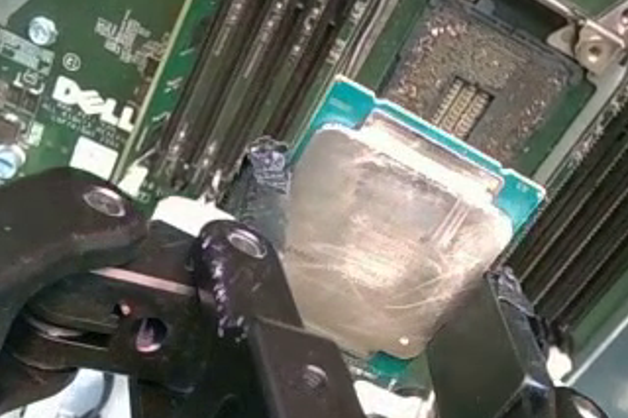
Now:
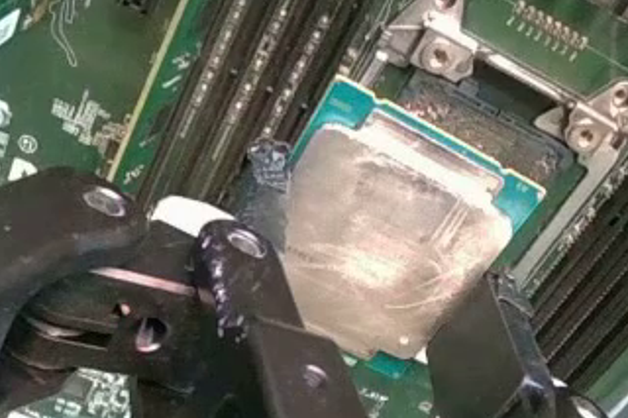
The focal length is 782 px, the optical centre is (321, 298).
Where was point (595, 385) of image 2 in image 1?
[602, 301]
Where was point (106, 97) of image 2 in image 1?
[147, 16]
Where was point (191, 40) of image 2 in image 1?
out of view
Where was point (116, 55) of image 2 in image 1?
out of view
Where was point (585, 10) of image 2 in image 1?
out of view
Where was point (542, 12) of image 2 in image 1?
out of view
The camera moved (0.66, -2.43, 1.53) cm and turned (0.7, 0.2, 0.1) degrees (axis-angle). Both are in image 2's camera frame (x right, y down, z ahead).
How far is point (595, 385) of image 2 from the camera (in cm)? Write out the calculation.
Same point in image 1: (602, 301)
Lens distortion: small
Corrected for the turn = (602, 301) rotated by (-0.7, -0.2, -0.1) degrees = (599, 310)
Disparity in y = 310 - 385 = -75 px
Pixels from centre = 310 - 298 = 12 px
Depth = (focal length * move down - pixels from centre * move ahead) / disparity = (782 * (-2.43) - 12 * 1.53) / (-75) = (-1900.26 - 18.36) / (-75) = -1918.62 / (-75) = 25.6 cm
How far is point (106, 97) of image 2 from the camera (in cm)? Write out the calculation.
Same point in image 1: (147, 16)
Lens distortion: small
Corrected for the turn = (147, 16) rotated by (-0.7, -0.2, -0.1) degrees = (144, 27)
Disparity in y = 27 - 97 = -70 px
Pixels from centre = 27 - 298 = -271 px
Depth = (focal length * move down - pixels from centre * move ahead) / disparity = (782 * (-2.43) - (-271) * 1.53) / (-70) = (-1900.26 - (-414.63)) / (-70) = -1485.63 / (-70) = 21.2 cm
